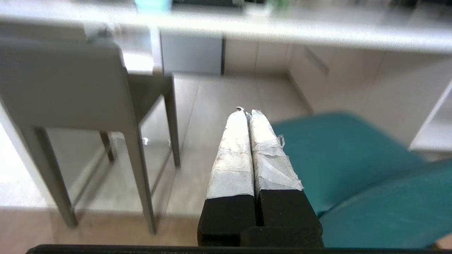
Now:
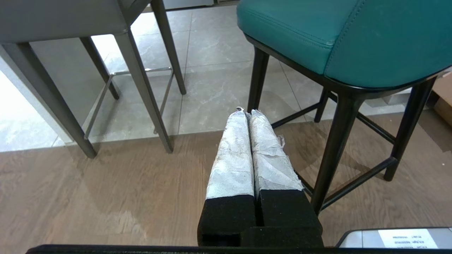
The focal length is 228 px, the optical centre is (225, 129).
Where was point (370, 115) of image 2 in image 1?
hidden
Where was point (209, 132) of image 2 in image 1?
[195, 215]
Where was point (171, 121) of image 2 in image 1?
[160, 196]
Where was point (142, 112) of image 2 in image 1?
[133, 181]
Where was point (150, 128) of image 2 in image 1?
[138, 202]
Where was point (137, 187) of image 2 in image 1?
out of view
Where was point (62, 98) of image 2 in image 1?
[59, 172]
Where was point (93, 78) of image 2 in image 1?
[93, 138]
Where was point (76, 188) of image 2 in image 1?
out of view
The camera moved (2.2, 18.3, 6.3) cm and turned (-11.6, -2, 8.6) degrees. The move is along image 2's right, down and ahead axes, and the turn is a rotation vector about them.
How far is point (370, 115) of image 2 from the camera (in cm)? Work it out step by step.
Match in image 1: hidden, so can't triangulate
Depth by eye ≈ 105.8 cm
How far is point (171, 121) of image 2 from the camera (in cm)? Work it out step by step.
Match in image 1: (160, 196)
Lens distortion: small
With the camera's turn undone = (160, 196) rotated by (11.6, 2, -8.6) degrees = (178, 156)
Parallax in y = 156 - 121 = 35 px
Pixels from centre = 156 - 129 = 27 px
Depth = (focal length * move down - pixels from centre * move ahead) / parallax = (228 * 18.3 - 27 * 6.3) / 35 = (4172.4 - 170.1) / 35 = 4002.3 / 35 = 114.4 cm
